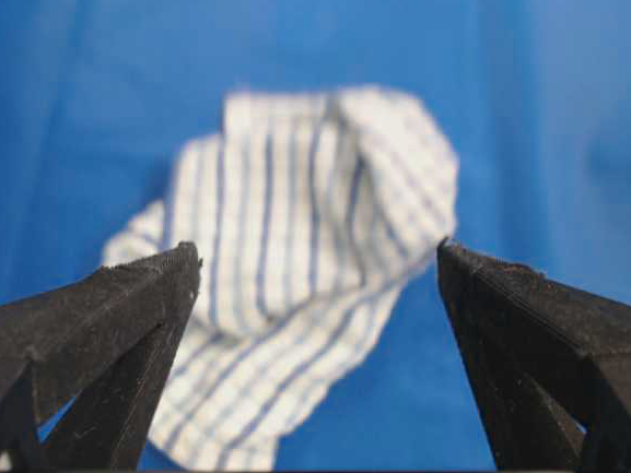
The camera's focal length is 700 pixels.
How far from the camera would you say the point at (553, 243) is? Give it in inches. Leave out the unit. 16.4
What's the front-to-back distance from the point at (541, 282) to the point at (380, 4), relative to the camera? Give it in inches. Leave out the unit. 14.1
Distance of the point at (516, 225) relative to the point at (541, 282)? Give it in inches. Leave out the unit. 12.0
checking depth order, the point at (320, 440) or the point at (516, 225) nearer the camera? point at (320, 440)
